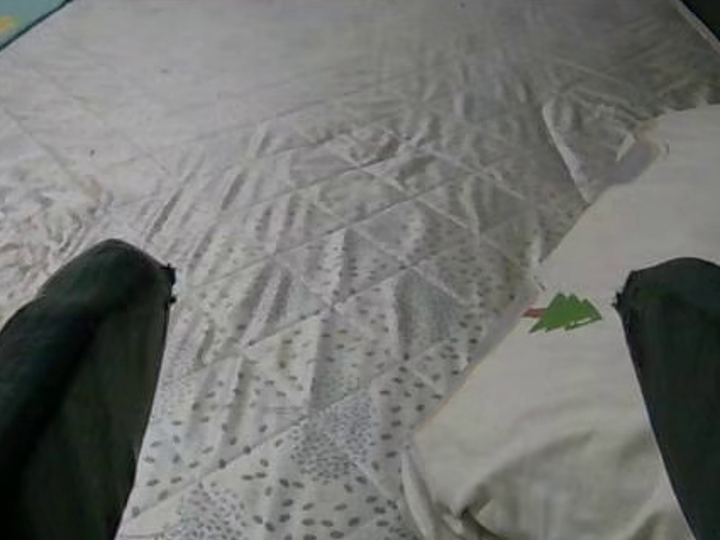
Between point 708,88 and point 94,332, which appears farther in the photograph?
point 708,88

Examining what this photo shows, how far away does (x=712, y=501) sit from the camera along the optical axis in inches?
3.37

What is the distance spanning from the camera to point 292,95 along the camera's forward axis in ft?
3.298

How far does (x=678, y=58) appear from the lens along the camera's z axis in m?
1.080

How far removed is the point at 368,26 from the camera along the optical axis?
4.035ft

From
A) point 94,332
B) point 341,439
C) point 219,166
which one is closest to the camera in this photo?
point 94,332

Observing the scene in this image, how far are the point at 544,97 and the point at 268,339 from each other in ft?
1.951

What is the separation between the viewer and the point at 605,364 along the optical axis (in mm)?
403

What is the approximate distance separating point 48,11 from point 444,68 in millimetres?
810

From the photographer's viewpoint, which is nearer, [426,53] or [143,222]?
[143,222]

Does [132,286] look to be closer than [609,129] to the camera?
Yes

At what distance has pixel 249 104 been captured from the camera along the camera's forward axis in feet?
3.240

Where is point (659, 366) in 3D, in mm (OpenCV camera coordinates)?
(41, 13, 96)

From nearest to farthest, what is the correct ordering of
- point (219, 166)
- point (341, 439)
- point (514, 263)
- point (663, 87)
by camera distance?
point (341, 439)
point (514, 263)
point (219, 166)
point (663, 87)

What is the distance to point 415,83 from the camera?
102.7cm

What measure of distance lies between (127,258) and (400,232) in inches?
25.54

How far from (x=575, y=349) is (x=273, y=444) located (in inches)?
9.15

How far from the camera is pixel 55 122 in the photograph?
0.954m

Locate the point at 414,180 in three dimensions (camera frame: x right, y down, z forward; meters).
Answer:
(0.062, -0.105, 0.816)

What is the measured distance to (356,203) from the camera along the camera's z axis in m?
0.778

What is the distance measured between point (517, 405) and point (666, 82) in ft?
2.566

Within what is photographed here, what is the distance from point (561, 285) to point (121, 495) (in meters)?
0.428

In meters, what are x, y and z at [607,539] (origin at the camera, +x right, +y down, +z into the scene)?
(0.128, 0.140, 0.367)
